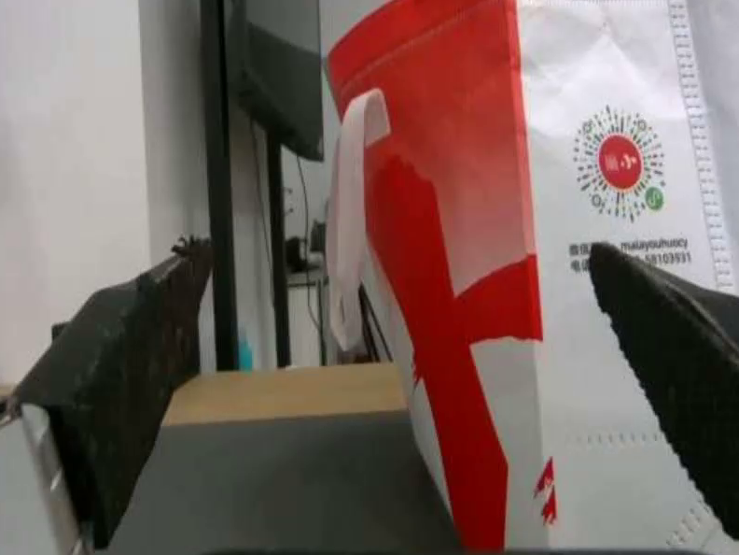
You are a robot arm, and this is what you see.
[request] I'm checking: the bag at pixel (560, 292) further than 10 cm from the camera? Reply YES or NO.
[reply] YES.
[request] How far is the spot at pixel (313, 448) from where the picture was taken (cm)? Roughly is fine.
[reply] The spot at pixel (313, 448) sits about 51 cm away.
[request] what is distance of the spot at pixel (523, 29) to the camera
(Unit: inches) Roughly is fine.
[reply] Approximately 9 in.
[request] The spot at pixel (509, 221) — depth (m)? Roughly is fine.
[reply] Approximately 0.23 m.
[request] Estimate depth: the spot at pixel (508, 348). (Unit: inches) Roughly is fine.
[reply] Maybe 9 in.
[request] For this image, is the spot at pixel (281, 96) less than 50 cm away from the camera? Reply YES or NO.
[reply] NO.
